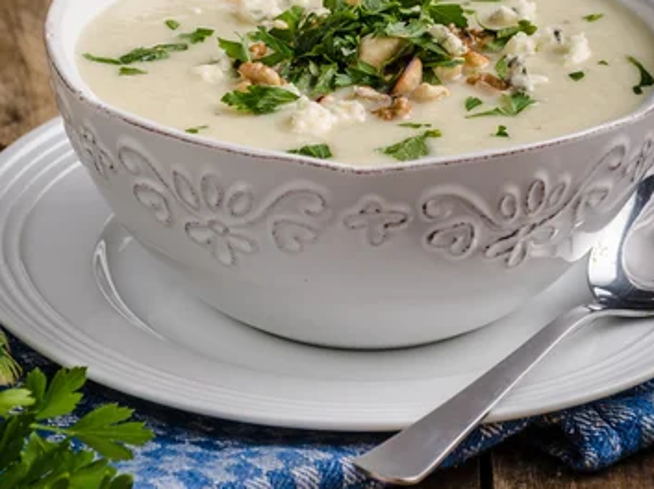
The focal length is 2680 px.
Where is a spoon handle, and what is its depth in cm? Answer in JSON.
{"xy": [464, 408], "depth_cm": 60.0}
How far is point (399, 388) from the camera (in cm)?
62.0
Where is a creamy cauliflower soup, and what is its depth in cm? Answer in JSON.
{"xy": [367, 52], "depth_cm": 66.6}
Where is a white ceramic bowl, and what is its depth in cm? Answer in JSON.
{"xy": [358, 212], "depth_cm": 60.5}
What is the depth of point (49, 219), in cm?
69.9
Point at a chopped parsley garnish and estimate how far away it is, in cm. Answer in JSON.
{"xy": [343, 34], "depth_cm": 67.3}
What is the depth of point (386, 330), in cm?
63.2
